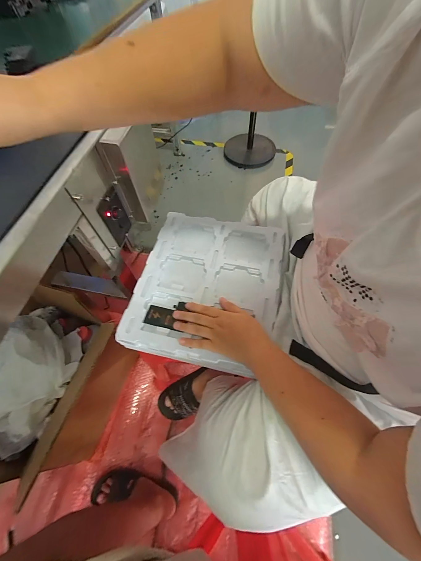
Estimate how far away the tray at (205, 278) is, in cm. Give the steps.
Endpoints: (221, 221), (187, 363)
True size ≈ 30.0 cm
Size in the image = √((221 − 187)² + (363 − 221)²) = 146 px
Focal length ≈ 230 px
Distance from the camera = focal length × true size ÷ size in the image = 230 × 30.0 ÷ 146 = 47.3 cm
